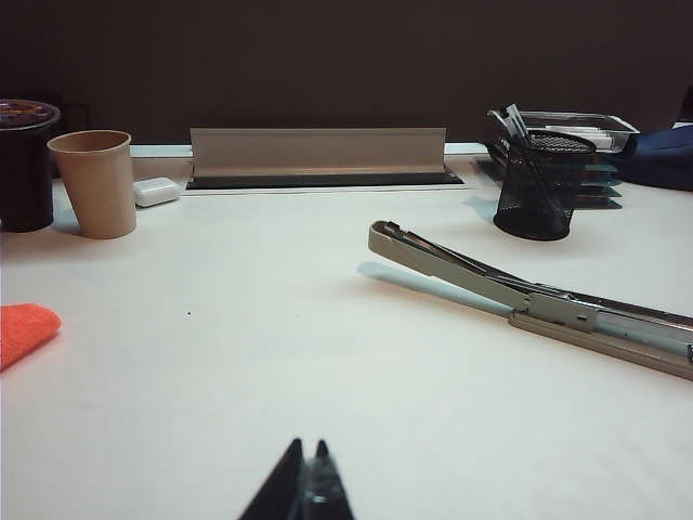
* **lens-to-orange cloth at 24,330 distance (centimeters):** 33.9
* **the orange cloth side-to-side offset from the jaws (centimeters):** 22.0 left
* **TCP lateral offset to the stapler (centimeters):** 15.2 right
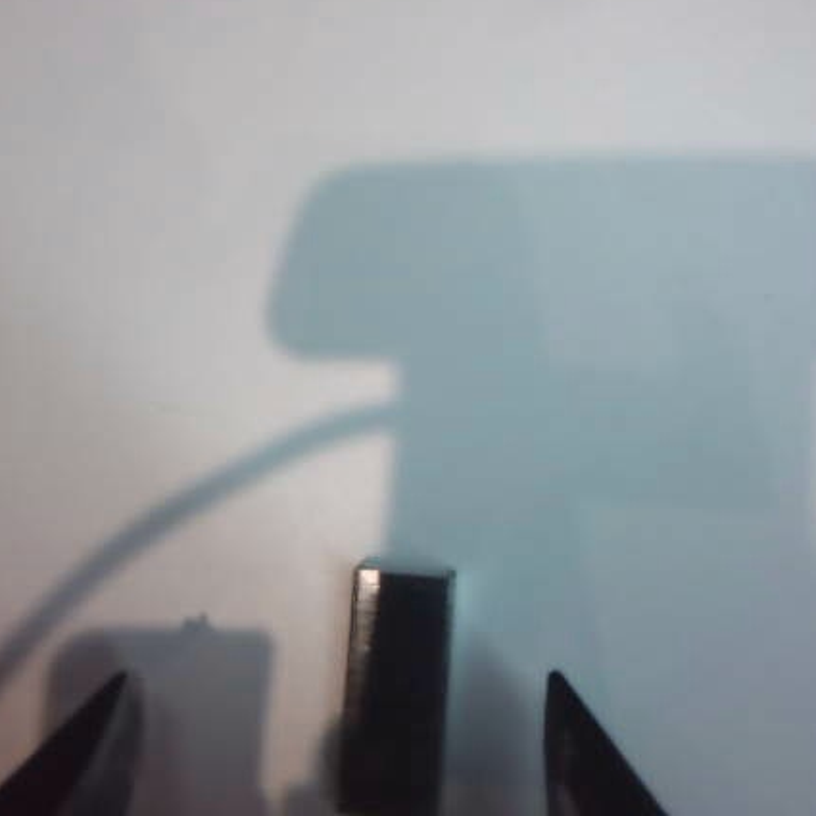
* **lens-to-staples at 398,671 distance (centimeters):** 10.9
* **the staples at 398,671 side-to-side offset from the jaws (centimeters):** 0.6 right
